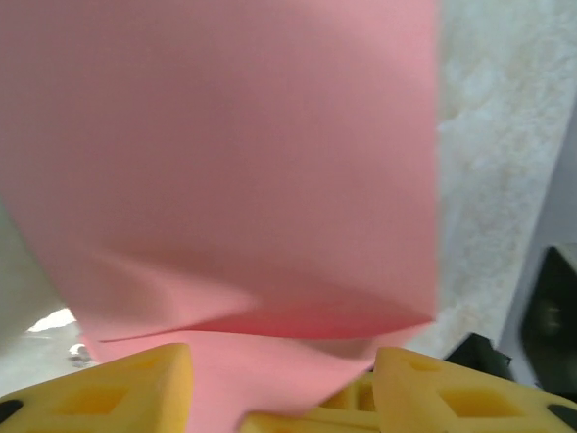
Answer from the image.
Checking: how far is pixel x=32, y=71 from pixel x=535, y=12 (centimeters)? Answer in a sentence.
The segment joining pixel x=32, y=71 and pixel x=535, y=12 has a length of 31.7 centimeters.

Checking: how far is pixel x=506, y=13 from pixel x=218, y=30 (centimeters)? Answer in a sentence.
The estimated distance from pixel x=218, y=30 to pixel x=506, y=13 is 21.5 centimeters.

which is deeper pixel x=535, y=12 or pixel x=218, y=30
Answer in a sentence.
Depth comparison of pixel x=535, y=12 and pixel x=218, y=30: the farther is pixel x=535, y=12.

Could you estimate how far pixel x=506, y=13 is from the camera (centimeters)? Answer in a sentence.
From the lens, pixel x=506, y=13 is about 24.1 centimeters away.

